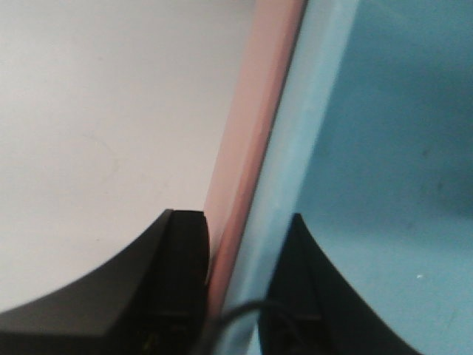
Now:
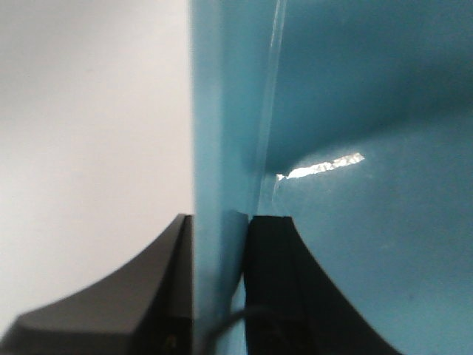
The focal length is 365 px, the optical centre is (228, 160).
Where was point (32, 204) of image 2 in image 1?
[79, 199]
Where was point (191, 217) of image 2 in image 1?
on the gripper
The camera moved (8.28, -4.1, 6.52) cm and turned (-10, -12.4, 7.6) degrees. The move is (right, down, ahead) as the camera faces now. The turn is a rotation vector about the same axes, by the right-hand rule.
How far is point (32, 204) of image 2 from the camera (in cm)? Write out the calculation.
Match in image 1: (79, 199)
Lens distortion: small
Corrected for the turn = (79, 199) rotated by (10, 12.4, -7.6) degrees = (167, 148)
Disparity in x = 167 - 32 = 135 px
Pixels from centre = 167 - 228 = -61 px
Depth = (focal length * move right - pixels from centre * move ahead) / disparity = (365 * 8.28 - (-61) * 6.52) / 135 = (3022.2 - (-397.72)) / 135 = 3419.92 / 135 = 25.3 cm
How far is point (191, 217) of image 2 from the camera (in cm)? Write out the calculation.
Match in image 1: it moves with the camera, so can't triangulate
Depth by eye: about 11.8 cm
